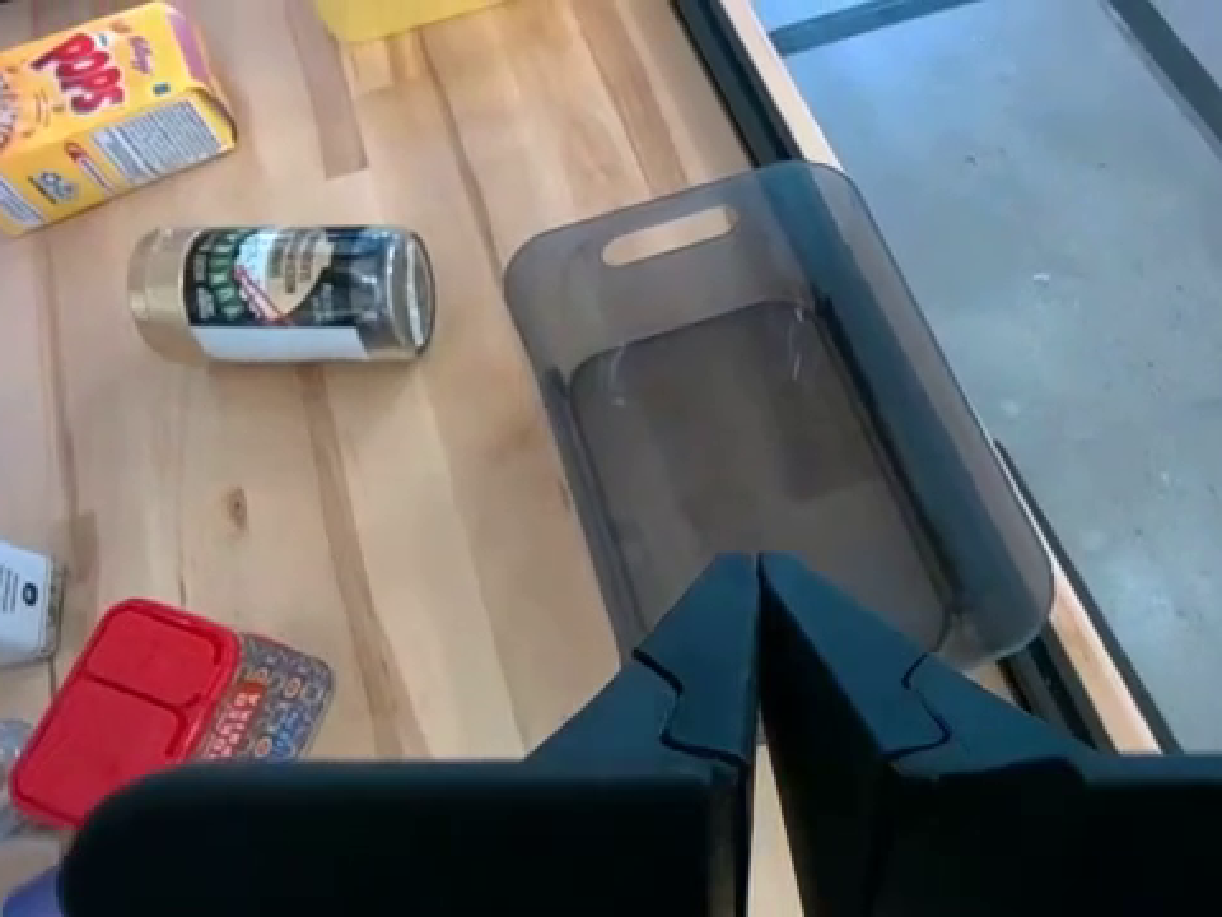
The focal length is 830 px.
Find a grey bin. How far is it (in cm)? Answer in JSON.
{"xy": [765, 424], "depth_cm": 36.7}
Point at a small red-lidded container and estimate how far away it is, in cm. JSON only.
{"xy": [182, 689], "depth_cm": 25.2}
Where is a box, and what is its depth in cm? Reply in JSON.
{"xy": [80, 113], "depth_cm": 39.5}
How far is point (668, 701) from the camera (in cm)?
6.6
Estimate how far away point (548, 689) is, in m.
0.33
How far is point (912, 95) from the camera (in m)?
1.54
